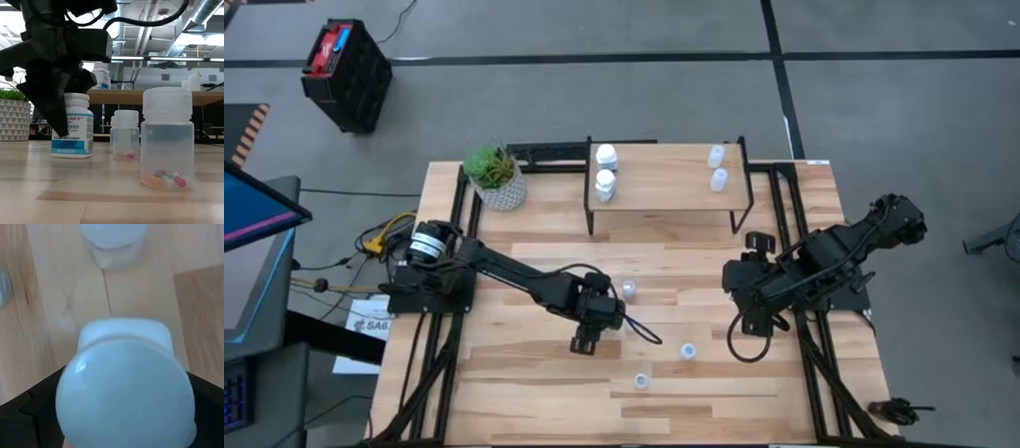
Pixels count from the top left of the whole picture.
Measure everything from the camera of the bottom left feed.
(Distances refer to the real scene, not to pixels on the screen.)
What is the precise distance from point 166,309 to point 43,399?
0.097 metres

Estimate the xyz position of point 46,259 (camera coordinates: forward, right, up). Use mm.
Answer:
(136, -44, 51)

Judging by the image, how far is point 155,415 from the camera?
0.066 m

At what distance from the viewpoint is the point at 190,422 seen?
0.223ft

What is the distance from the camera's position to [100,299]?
13.7 cm

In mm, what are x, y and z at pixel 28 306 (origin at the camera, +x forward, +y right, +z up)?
(139, -58, 20)

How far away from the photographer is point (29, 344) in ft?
0.463

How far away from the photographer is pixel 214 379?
13.8cm

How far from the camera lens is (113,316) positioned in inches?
5.40

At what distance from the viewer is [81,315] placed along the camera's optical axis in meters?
0.138

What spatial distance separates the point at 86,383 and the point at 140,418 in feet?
0.068

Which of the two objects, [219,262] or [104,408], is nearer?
[104,408]

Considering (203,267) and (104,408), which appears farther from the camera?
(203,267)

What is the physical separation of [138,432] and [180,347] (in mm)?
83

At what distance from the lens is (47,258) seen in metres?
0.136

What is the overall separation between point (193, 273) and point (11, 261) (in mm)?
120

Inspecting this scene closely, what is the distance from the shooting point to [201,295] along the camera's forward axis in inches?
5.26

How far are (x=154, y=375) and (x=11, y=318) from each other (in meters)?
0.115

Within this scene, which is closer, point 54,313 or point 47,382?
point 47,382

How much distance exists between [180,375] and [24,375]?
115 millimetres

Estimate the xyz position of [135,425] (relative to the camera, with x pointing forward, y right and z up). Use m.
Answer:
(0.066, 0.007, -0.029)
